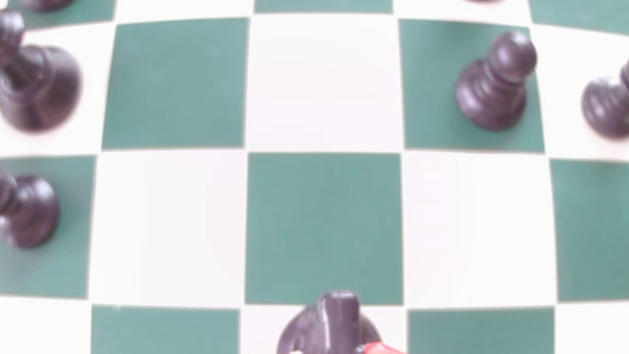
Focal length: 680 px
- How far from the camera would you say the surface at (131,46) is? No need to be exact. Answer in a sentence.
- Seen from the camera, the surface at (131,46) lies at a depth of 17 cm.
- What's the camera's distance to the surface at (460,120)? No need to be exact. Answer in a sentence.
- The distance between the camera and the surface at (460,120) comes out to 17 cm.
- In this image, is the surface at (232,27) over 20 cm away from the camera? Return a boolean.
- False
- How far back from the lens is the surface at (345,239)? No need to be exact. Answer in a sentence.
- From the lens, the surface at (345,239) is about 16 cm away.
- Report the depth value at the surface at (282,307). No need to be exact. Answer in a sentence.
- The distance from the camera to the surface at (282,307) is 15 cm.
